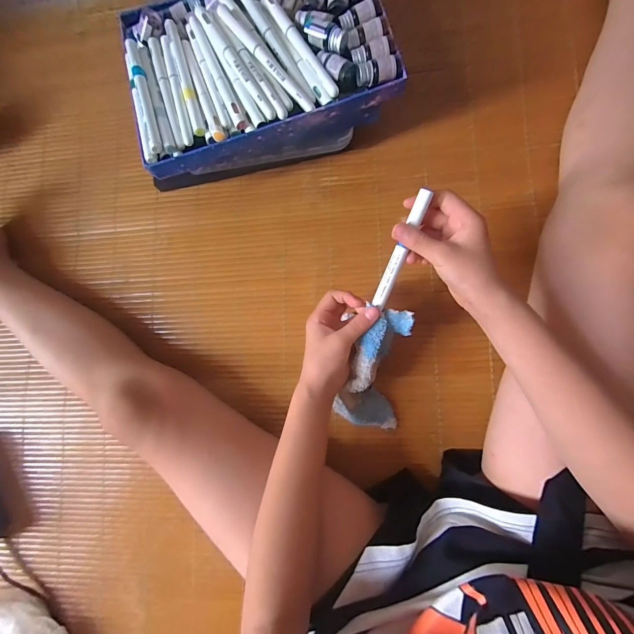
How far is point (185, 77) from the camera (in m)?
0.330
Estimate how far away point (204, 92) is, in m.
0.325
